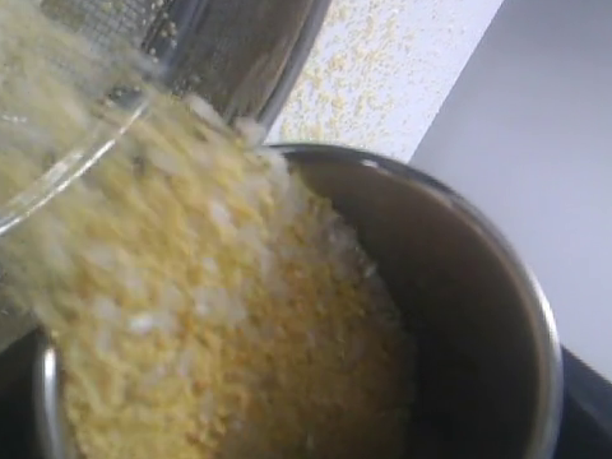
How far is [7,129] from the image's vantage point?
178 mm

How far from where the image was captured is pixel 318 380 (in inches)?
3.39

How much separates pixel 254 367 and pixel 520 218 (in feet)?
2.810

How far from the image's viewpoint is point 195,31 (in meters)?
0.205

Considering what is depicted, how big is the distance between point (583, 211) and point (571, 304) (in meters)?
0.132

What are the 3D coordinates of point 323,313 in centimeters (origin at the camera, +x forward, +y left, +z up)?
(9.0, -0.2, -1.2)

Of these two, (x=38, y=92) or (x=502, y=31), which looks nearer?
(x=38, y=92)

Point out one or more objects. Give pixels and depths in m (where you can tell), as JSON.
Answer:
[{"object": "sieve", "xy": [304, 21], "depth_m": 0.182}, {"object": "cup", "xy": [481, 353]}]

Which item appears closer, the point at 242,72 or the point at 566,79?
the point at 242,72

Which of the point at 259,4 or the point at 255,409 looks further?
the point at 259,4

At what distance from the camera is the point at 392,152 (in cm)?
49.7

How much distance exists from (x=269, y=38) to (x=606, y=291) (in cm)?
75.8

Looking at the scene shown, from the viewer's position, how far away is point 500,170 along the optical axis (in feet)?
2.990

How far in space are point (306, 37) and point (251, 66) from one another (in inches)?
0.81

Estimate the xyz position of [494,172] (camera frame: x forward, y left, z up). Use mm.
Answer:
(913, -274, 83)

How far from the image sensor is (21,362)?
0.260ft

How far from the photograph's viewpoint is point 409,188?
0.090 m

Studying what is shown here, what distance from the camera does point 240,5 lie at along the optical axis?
0.646ft
